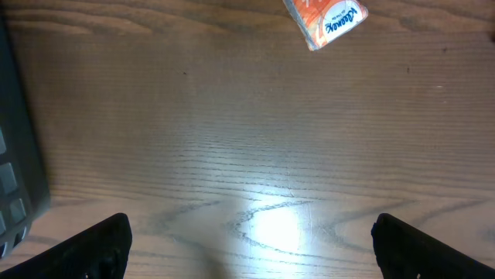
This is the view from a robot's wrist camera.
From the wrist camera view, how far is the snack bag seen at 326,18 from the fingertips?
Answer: 192 mm
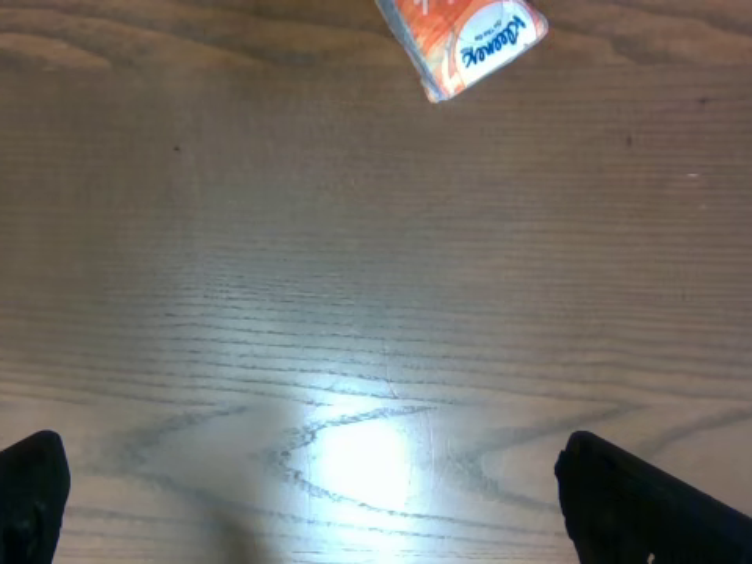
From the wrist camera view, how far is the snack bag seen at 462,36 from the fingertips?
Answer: 192 mm
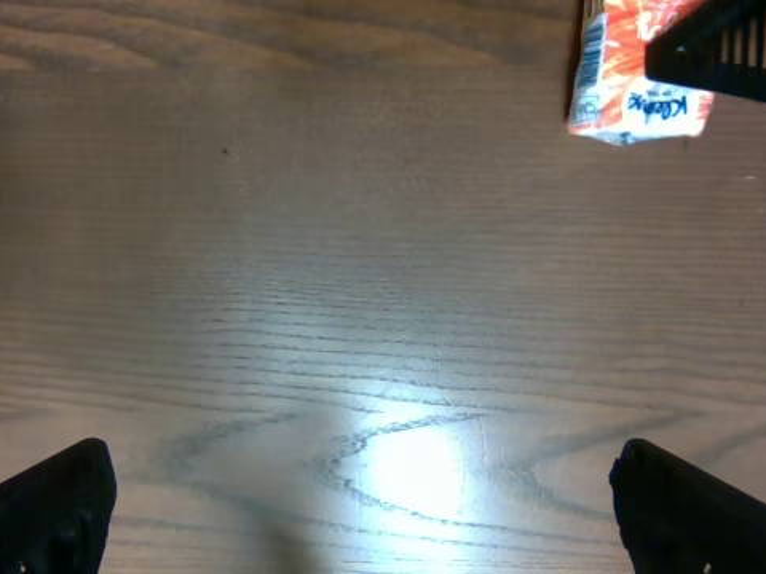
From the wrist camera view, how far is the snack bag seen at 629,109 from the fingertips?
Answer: 216 mm
